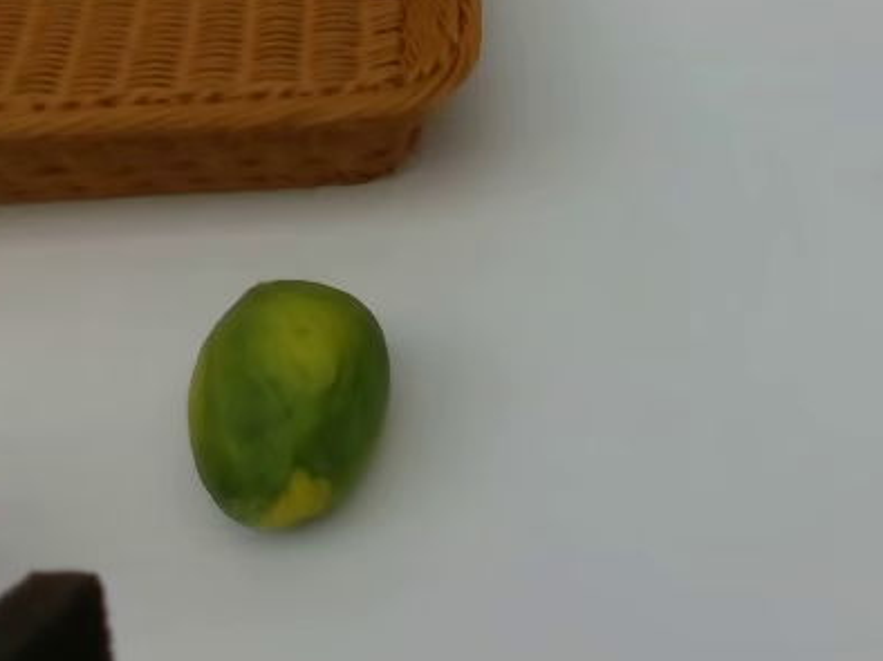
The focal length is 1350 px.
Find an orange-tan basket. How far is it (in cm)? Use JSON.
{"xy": [144, 7], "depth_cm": 62.3}
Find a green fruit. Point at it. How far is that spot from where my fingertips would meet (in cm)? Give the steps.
Where the fingertips would meet: at (595, 630), depth: about 12.0 cm
Green fruit: at (290, 402), depth: about 40.7 cm
Forward = object depth - fingertip depth = 40.7 - 12.0 = 28.7 cm
Right of the fingertips: about -8.1 cm
Down from the fingertips: about 0.5 cm
Total distance = sqrt(forward^2 + right^2 + down^2) = sqrt(28.7^2 + (-8.1)^2 + 0.5^2) = 29.8 cm
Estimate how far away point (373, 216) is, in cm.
53.9
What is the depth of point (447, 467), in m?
0.453
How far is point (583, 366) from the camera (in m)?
0.482
